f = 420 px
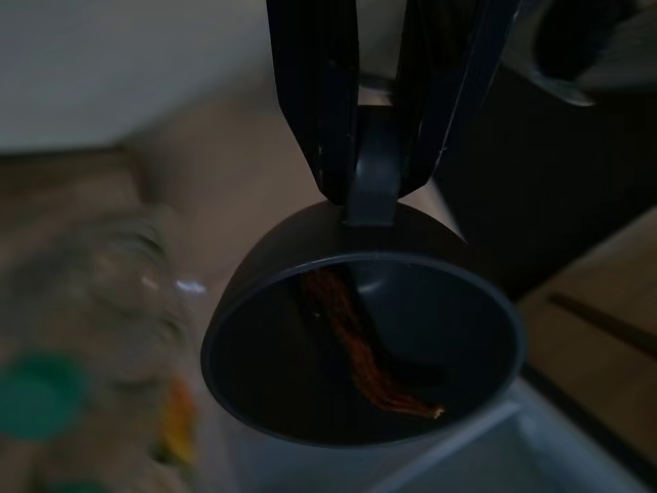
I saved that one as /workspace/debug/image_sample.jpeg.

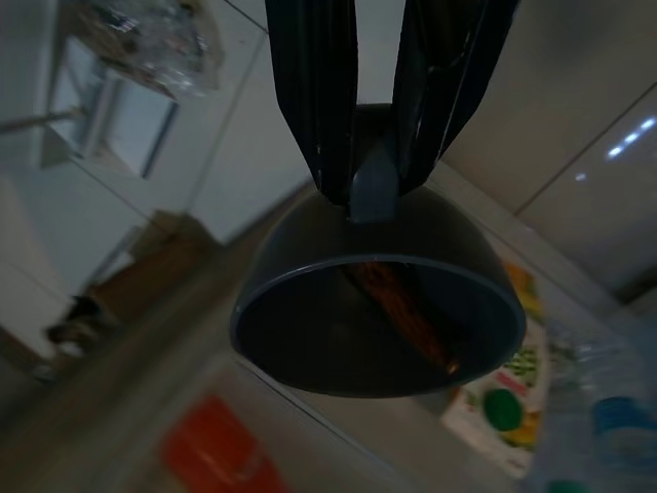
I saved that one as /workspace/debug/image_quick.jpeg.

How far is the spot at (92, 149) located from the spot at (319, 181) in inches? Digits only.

35.0

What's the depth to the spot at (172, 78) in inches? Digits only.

29.3

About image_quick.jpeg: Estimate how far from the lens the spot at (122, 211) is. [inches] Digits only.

35.3

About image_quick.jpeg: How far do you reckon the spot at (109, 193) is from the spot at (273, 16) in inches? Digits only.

37.1

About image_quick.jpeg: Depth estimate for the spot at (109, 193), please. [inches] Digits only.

34.7

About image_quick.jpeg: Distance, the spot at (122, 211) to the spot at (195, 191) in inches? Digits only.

7.1

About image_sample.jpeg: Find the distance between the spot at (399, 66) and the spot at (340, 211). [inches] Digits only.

1.3

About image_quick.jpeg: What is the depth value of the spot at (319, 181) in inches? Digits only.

3.2

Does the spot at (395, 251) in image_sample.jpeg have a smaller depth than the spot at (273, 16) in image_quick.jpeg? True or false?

false

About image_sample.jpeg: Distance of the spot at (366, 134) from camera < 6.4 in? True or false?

true

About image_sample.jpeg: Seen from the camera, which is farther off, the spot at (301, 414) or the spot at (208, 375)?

spot at (301, 414)

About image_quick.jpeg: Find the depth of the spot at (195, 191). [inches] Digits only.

33.7

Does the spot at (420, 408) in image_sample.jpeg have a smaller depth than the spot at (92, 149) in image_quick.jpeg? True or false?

true

